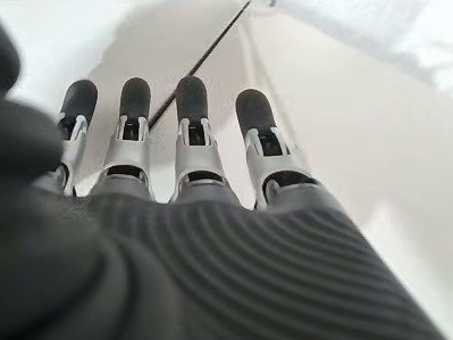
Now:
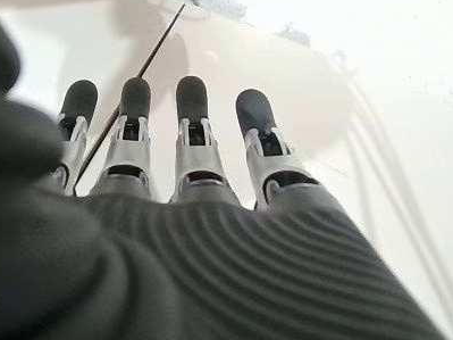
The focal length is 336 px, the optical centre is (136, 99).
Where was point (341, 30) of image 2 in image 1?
[430, 52]
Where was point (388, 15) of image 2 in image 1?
out of view
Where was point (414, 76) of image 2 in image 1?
out of view
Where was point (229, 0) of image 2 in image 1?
[302, 4]
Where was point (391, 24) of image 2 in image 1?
out of view
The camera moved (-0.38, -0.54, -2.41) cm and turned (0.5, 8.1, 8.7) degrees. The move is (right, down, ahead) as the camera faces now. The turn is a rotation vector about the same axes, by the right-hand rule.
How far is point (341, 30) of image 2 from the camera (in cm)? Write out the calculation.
Same point in image 1: (430, 52)
Lens distortion: small
Corrected for the turn = (430, 52) rotated by (-0.5, -8.1, -8.7) degrees = (346, 23)
Shift in y = 23 - 30 = -7 px, too small to triangulate
Depth ~ 55.7 cm
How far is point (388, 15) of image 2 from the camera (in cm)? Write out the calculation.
Same point in image 1: out of view, so can't triangulate
Depth ~ 53.1 cm
